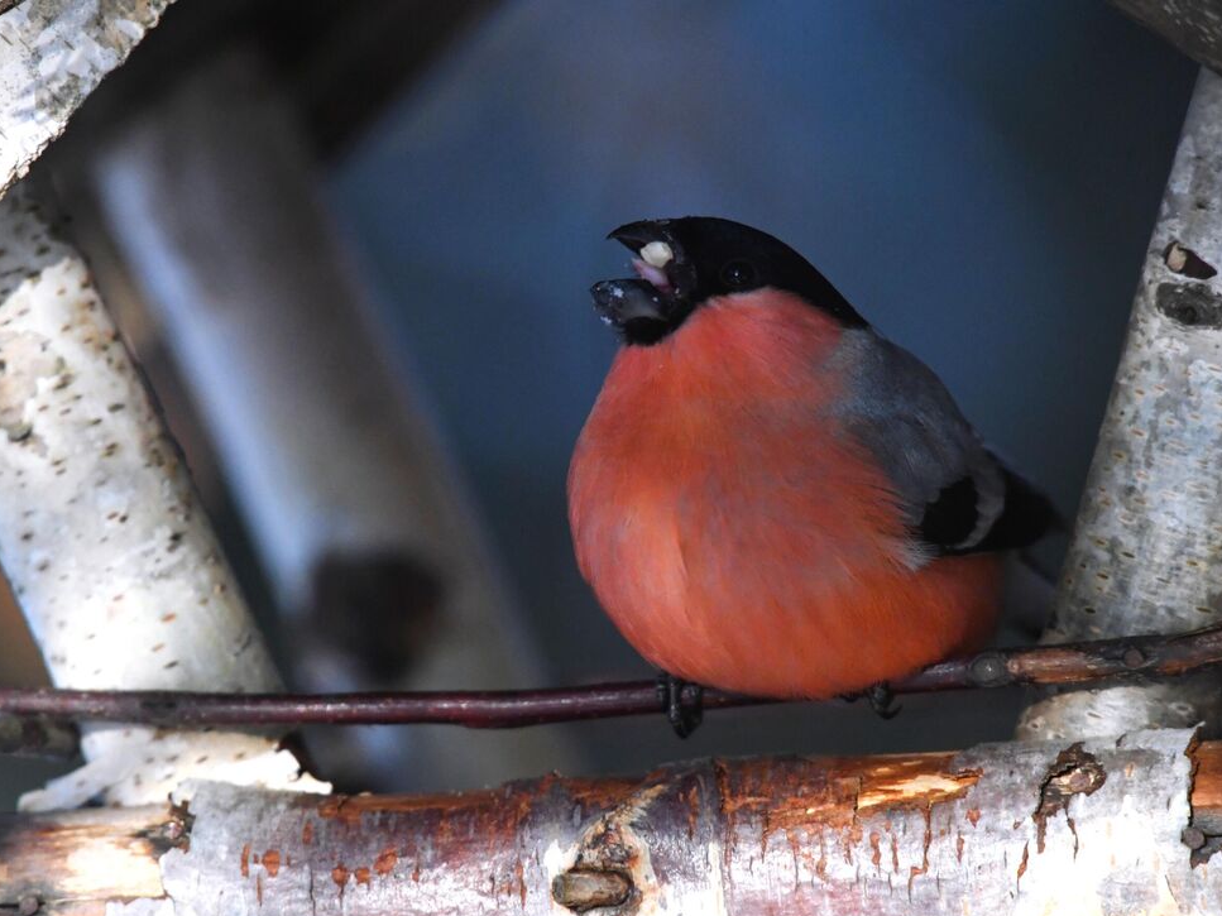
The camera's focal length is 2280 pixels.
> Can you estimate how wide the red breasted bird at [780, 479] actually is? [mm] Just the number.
101
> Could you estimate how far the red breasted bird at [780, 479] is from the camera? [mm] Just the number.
565
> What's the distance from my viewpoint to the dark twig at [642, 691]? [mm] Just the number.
613
